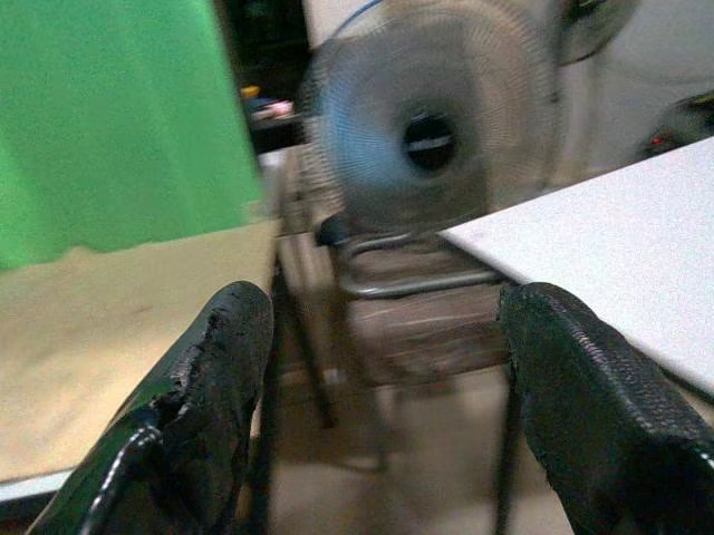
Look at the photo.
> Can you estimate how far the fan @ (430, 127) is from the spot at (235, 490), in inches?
The 3D distance between the spot at (235, 490) and the fan @ (430, 127) comes to 30.7 inches.
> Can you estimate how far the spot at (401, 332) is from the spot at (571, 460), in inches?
The 3D distance between the spot at (571, 460) and the spot at (401, 332) comes to 27.8 inches.
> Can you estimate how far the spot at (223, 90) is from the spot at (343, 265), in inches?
The 3D distance between the spot at (343, 265) and the spot at (223, 90) comes to 20.2 inches.
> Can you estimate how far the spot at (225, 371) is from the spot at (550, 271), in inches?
The 3D distance between the spot at (550, 271) and the spot at (225, 371) comes to 14.1 inches.
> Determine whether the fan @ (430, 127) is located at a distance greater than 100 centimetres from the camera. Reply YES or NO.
NO
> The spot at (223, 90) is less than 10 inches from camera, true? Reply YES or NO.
NO
